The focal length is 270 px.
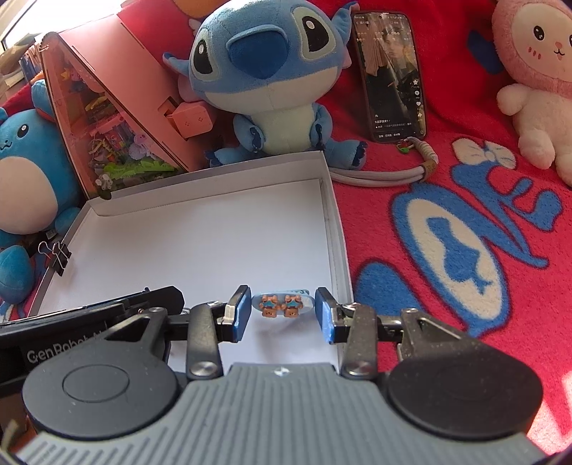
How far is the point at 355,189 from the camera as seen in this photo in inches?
9.58

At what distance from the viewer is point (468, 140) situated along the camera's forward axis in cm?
25.9

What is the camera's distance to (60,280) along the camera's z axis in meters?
0.222

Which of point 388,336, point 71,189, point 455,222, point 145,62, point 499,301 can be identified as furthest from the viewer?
point 71,189

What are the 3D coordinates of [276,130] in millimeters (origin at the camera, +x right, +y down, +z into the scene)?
(-6, -92, 237)

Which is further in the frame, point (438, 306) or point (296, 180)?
point (296, 180)

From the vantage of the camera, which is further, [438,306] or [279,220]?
[279,220]

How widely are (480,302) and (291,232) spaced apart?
16.1 centimetres

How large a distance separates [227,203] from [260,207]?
37 millimetres

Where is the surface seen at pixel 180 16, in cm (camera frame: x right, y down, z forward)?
(-12.5, -25.7, 23.0)

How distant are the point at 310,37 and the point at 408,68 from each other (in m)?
0.152

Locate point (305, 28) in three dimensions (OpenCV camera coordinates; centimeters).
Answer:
(1.8, -16.1, 17.0)

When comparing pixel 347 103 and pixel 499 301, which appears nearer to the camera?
pixel 499 301

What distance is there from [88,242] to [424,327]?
1.137 ft

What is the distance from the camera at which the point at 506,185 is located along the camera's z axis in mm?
202

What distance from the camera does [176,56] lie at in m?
0.257

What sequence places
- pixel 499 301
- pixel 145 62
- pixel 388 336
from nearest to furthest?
pixel 388 336
pixel 499 301
pixel 145 62

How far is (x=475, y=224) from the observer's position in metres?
0.187

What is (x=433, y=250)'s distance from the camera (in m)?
0.182

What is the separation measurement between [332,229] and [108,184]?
275 mm

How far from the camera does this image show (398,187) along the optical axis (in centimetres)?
23.5

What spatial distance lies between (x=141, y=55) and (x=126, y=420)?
338mm

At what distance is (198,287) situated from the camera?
202 mm
